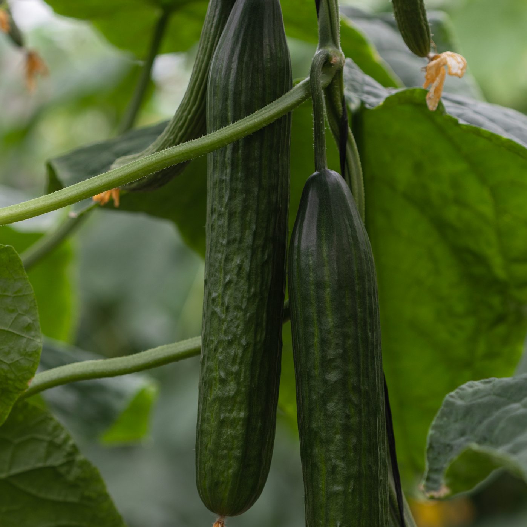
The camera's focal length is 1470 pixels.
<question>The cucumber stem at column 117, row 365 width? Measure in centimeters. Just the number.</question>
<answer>0.8</answer>
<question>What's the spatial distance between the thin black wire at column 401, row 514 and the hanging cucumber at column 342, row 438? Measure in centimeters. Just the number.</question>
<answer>6.8</answer>
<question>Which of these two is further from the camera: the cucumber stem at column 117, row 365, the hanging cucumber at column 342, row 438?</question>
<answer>cucumber stem</answer>
